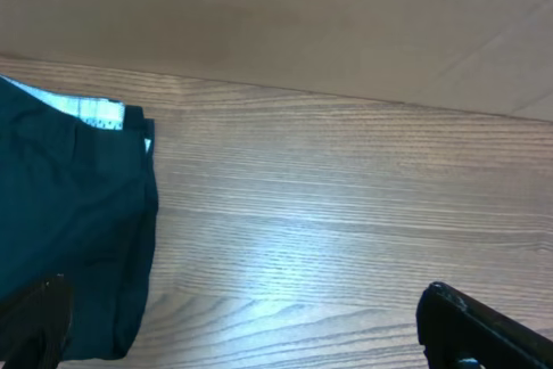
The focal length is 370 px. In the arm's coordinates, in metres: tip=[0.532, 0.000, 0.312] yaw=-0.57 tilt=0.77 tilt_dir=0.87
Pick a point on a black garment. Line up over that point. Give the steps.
Black garment: pixel (19, 190)
Spot straight below the gripper: (205, 284)
Offset right in the picture ~ -0.185 m
Offset up in the picture ~ 0.083 m
Picture right, in the arm's axes = (cos(yaw), sin(yaw)) = (cos(-0.57), sin(-0.57)) = (0.842, -0.540)
Picture up, in the arm's axes = (-sin(yaw), cos(yaw)) = (0.540, 0.842)
Move = offset right * picture right + offset up * picture up = -0.185 * (0.842, -0.540) + 0.083 * (0.540, 0.842) = (-0.111, 0.170) m
New position = tip + move = (0.532, 0.000) + (-0.111, 0.170) = (0.421, 0.170) m
Distance to move = sqrt((-0.111)**2 + 0.170**2) = 0.203 m
Lined up to begin with (within 0.02 m)? 0.203 >= 0.02, so no
